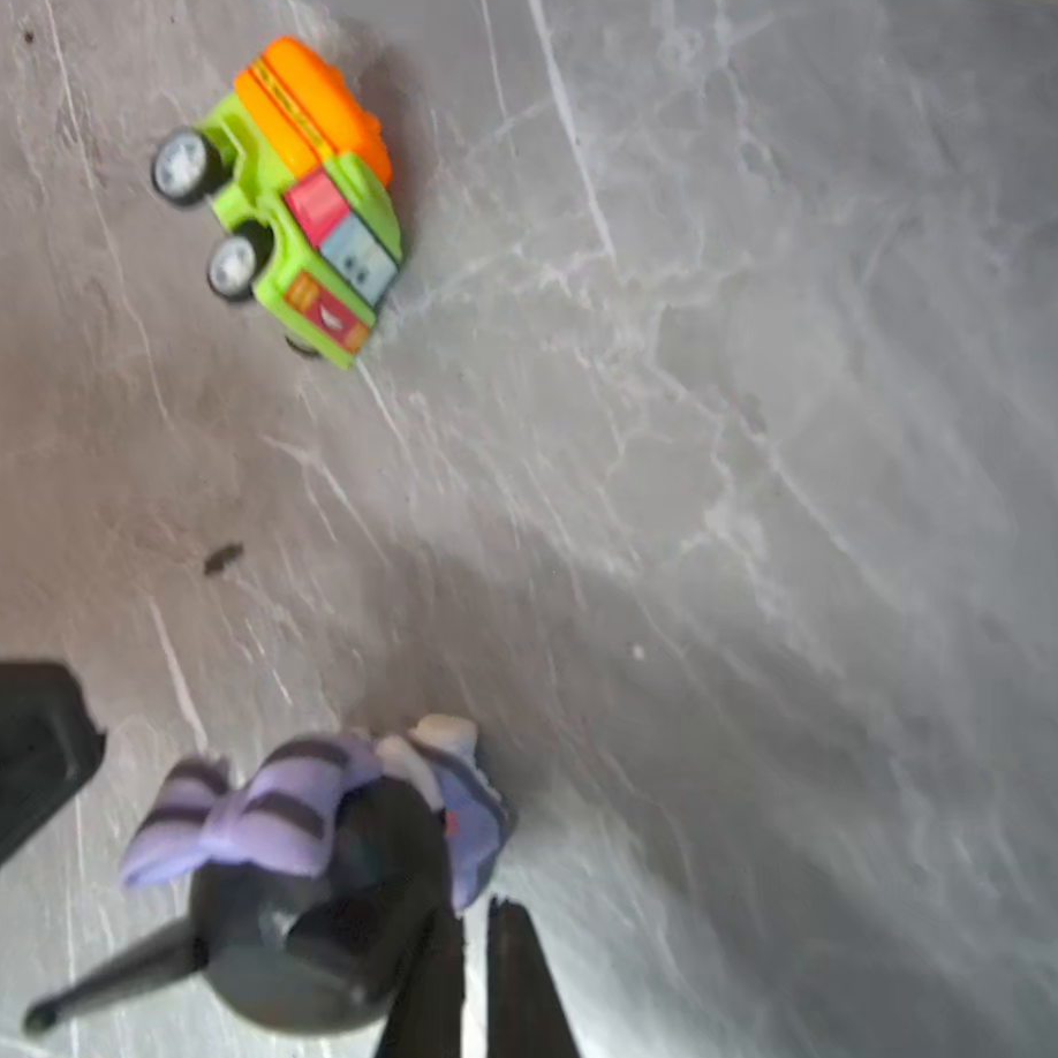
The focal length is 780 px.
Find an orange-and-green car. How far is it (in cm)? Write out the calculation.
Pixel: (285, 159)
Endpoints: (213, 291), (381, 142)
Apparent size = √((381 - 213)² + (291 - 142)²) = 225 px
True size ≈ 4.0 cm
Depth = focal length · true size / apparent size = 780 · 4.0 / 225 = 13.9 cm
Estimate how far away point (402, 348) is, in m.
0.150
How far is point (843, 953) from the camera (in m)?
0.109
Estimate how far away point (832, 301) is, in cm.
12.2
